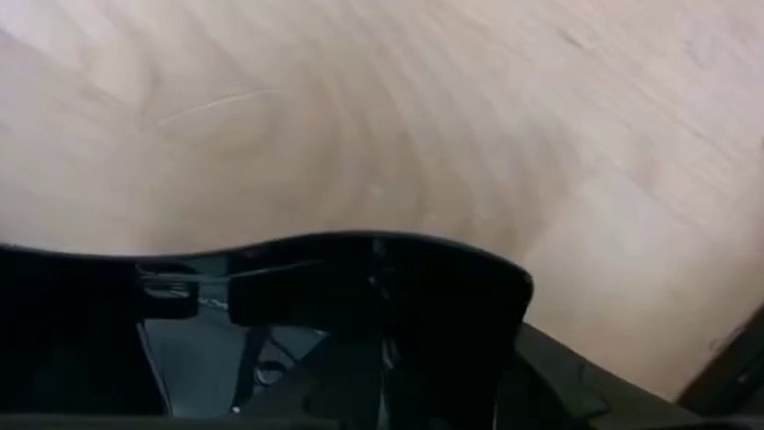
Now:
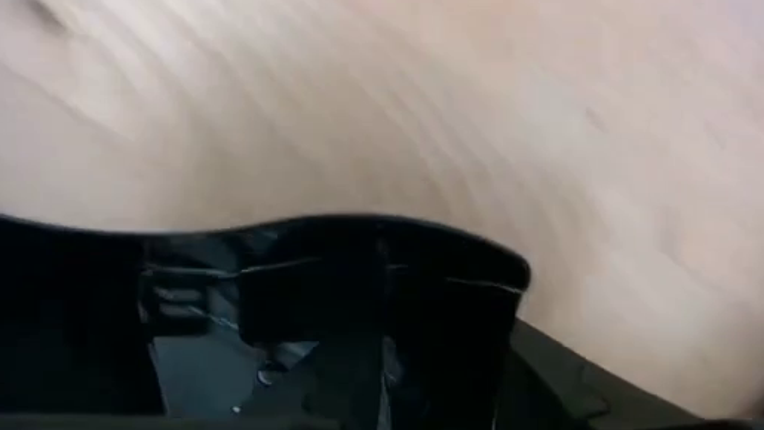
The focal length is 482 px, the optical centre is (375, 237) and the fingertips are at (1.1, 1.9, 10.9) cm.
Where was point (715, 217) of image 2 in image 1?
[695, 147]
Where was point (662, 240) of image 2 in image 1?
[636, 172]
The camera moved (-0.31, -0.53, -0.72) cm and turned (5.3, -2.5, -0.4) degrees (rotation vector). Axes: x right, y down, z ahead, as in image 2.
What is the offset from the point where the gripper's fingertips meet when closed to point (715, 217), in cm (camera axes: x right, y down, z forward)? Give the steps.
Match in image 1: (695, 147)
Lens distortion: small
Without the rotation = (695, 147) rotated by (-5.3, 2.5, 0.4) degrees = (722, 193)
Disparity in y = 193 - 217 = -24 px
Pixels from centre = 193 - 237 = -44 px
Depth = (focal length · move down - pixels from centre · move ahead) / disparity = (482 · (-0.53) - (-44) · (-0.72)) / (-24) = (-255.46 - 31.68) / (-24) = -287.14 / (-24) = 12.0 cm
Right of the camera = (x - centre x) · depth / focal length = (715 - 375) · 12.0 / 482 = 8.5 cm
Down from the camera = (y - centre y) · depth / focal length = (217 - 237) · 12.0 / 482 = -0.5 cm
From the fingertips = (right, down, depth) - fingertips = (8.5, -0.5, 12.0) - (1.1, 1.9, 10.9) = (7.4, -2.4, 1.1) cm
Between the fingers? no
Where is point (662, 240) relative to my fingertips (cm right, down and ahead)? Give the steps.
Match in image 1: (636, 172)
Lens distortion: small
Without the rotation = (636, 172) rotated by (-5.3, 2.5, 0.4) degrees = (662, 218)
Disparity in y = 218 - 240 = -22 px
Pixels from centre = 218 - 237 = -19 px
Depth = (focal length · move down - pixels from centre · move ahead) / disparity = (482 · (-0.53) - (-19) · (-0.72)) / (-22) = (-255.46 - 13.68) / (-22) = -269.14 / (-22) = 12.2 cm
Right of the camera = (x - centre x) · depth / focal length = (662 - 375) · 12.2 / 482 = 7.3 cm
Down from the camera = (y - centre y) · depth / focal length = (240 - 237) · 12.2 / 482 = 0.1 cm
From the fingertips = (right, down, depth) - fingertips = (7.3, 0.1, 12.2) - (1.1, 1.9, 10.9) = (6.2, -1.8, 1.3) cm
Between the fingers? no
